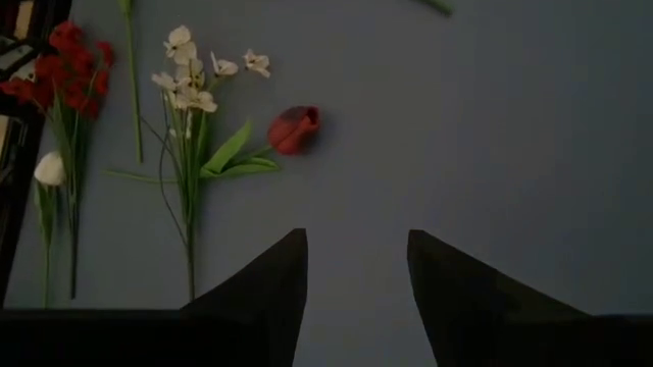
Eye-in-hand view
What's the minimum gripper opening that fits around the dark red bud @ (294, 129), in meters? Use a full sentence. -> A grasp on the dark red bud @ (294, 129) requires a jaw opening of about 0.030 m.
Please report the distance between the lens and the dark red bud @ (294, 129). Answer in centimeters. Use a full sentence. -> The camera is separated from the dark red bud @ (294, 129) by 25.7 cm.
